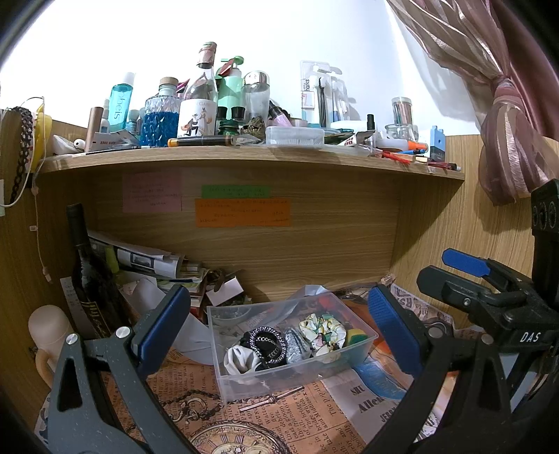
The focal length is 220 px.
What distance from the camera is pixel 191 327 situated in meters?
0.347

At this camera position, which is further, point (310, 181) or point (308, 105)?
point (310, 181)

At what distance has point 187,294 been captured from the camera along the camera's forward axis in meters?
0.101

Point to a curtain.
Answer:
[506,122]

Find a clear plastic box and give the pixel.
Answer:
(245, 379)

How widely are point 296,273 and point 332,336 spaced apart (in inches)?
8.75

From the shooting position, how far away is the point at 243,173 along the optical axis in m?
0.434

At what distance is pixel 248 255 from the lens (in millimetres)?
479

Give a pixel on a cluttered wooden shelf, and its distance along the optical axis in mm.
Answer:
(245,154), 222 mm

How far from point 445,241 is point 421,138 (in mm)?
238

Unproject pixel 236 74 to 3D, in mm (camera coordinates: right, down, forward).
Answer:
(-79, -277, 317)

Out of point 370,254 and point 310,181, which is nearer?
point 310,181

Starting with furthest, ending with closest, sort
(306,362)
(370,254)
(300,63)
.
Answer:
(370,254) > (300,63) > (306,362)

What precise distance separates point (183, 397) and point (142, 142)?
371mm

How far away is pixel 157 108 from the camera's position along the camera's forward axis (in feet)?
0.733

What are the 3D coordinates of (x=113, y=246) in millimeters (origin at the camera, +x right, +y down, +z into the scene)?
(-276, 35, 278)

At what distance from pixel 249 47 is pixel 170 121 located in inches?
13.16

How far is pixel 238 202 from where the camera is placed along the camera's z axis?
447mm

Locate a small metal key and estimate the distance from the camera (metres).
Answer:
(268, 401), 0.236 metres

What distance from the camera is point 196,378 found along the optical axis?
264mm

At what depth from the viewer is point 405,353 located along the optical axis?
2.50 inches

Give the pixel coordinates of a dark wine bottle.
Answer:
(87, 272)
